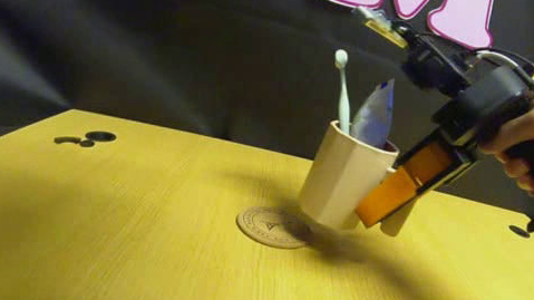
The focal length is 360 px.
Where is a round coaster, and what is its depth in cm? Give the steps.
Pixel: (271, 225)
Opposite edges: (236, 218), (309, 236)
Apparent span = √((309 - 236)² + (236 - 218)²) = 75 px
Physical span ≈ 9.0 cm
Depth = focal length × physical span / apparent span = 360 × 9.0 / 75 = 43.2 cm
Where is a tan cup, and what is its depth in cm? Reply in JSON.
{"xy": [350, 166], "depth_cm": 31.5}
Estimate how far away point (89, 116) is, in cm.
66.3
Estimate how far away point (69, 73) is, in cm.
61.4
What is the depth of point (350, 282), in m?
0.336
